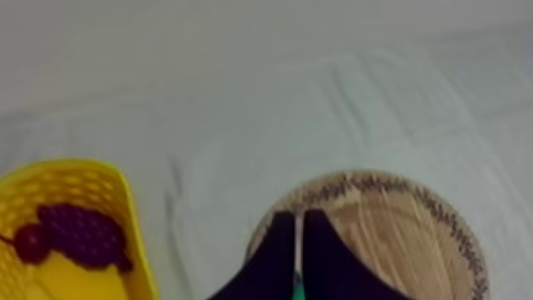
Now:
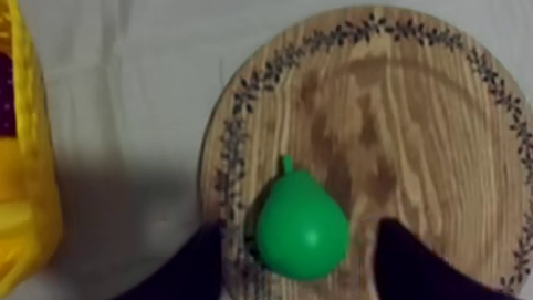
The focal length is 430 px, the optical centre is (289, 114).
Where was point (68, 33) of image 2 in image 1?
[136, 199]
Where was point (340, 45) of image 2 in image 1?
[326, 199]
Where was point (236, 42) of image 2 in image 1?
[256, 203]
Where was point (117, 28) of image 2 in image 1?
[173, 196]
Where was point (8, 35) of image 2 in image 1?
[103, 196]
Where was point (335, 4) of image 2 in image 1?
[319, 173]
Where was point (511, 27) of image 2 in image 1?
[444, 167]
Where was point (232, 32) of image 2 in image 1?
[253, 197]
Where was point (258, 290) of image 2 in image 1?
out of view
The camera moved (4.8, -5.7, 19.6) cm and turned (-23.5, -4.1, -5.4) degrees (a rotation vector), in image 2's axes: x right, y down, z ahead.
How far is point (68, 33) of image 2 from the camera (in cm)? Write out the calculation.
Same point in image 1: (136, 199)
Lens distortion: too large to triangulate
Depth by eye ≈ 38.0 cm
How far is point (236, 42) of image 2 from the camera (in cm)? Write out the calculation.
Same point in image 1: (256, 203)
Lens distortion: small
Without the rotation = (256, 203) rotated by (23.5, 4.1, 5.4) degrees = (287, 22)
Parallax in x = 287 - 236 = 51 px
Pixels from centre = 287 - 289 = -2 px
Depth = (focal length × move right - pixels from centre × move ahead) / parallax = (430 × 4.8 - (-2) × 19.6) / 51 = (2064 - (-39.2)) / 51 = 2103.2 / 51 = 41.2 cm
